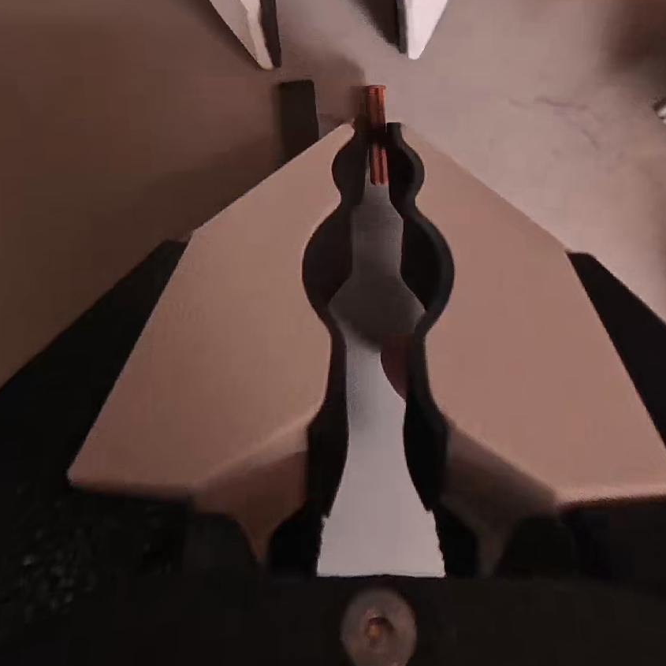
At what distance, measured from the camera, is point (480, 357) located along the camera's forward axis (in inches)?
3.12

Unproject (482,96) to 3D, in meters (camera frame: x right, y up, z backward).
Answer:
(0.038, 0.059, -0.146)

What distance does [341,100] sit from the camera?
15.1 centimetres

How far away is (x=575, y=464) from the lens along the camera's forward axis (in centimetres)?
6.9

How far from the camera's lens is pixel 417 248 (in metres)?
0.105

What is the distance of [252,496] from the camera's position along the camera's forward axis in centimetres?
7.4

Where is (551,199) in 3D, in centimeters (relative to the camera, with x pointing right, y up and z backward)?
(5.4, 3.4, -14.9)

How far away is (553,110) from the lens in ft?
0.476

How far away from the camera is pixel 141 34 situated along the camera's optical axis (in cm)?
15.4

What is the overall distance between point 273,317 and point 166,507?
1.03 inches

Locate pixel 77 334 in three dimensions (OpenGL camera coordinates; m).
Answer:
(-0.032, 0.001, -0.086)

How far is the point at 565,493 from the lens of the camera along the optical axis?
0.067 meters

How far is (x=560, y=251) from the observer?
92mm
